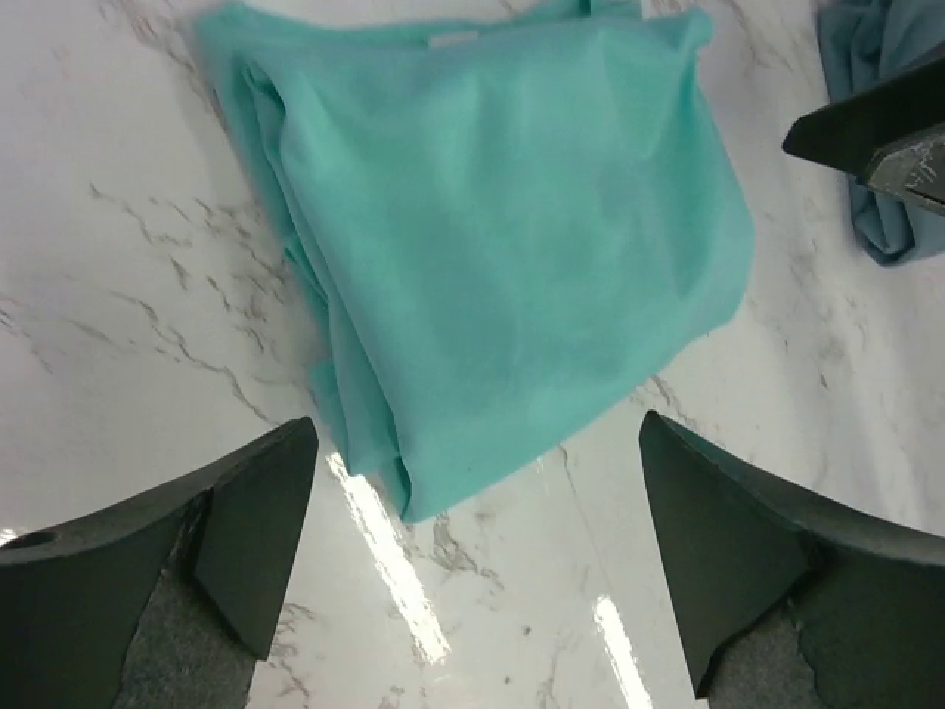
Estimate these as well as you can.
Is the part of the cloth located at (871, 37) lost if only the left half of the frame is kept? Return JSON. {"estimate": "yes"}
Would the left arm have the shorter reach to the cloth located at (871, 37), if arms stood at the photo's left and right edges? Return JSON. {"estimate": "no"}
